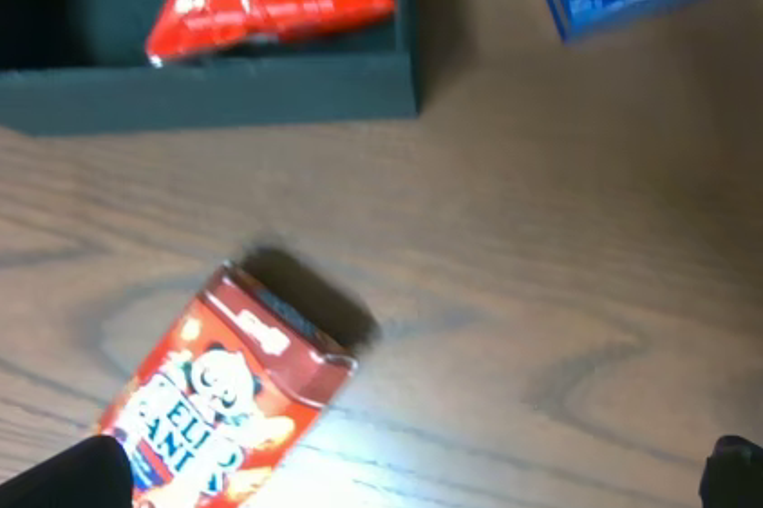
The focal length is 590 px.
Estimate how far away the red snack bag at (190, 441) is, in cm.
26.3
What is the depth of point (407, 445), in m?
0.29
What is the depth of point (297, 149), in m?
0.30
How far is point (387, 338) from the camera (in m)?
0.29
